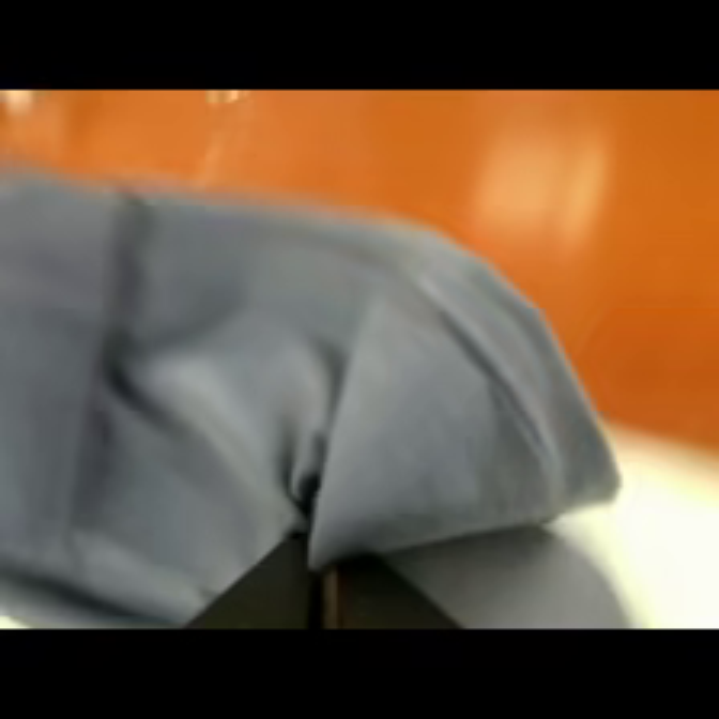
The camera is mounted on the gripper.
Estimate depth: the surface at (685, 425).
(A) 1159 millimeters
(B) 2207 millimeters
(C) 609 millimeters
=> C
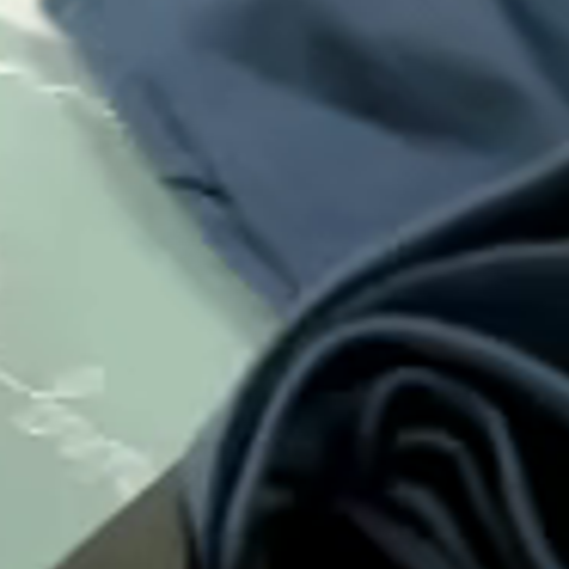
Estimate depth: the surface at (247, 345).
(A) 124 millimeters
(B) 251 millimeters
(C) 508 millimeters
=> C
